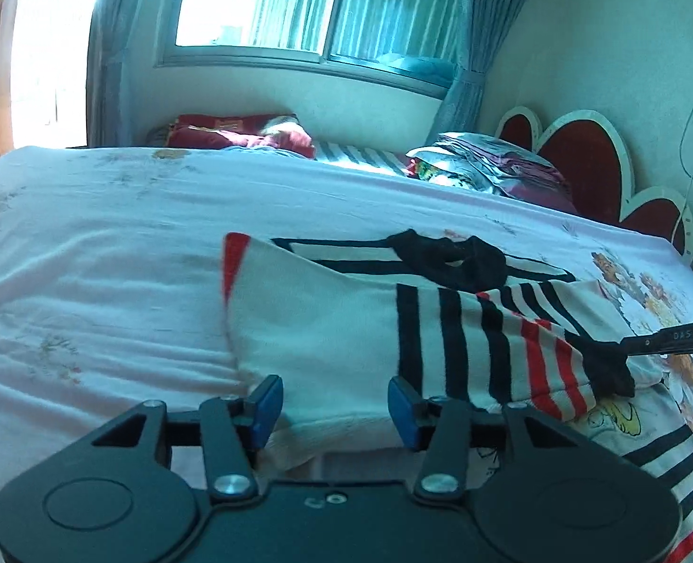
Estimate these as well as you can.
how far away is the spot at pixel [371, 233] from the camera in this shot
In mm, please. 397 mm
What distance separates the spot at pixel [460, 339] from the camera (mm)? 255 mm
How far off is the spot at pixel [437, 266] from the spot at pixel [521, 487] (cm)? 32 cm
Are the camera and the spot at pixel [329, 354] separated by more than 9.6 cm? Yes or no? yes
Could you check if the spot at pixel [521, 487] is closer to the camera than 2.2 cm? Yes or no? no
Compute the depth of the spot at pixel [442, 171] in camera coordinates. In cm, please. 142 cm
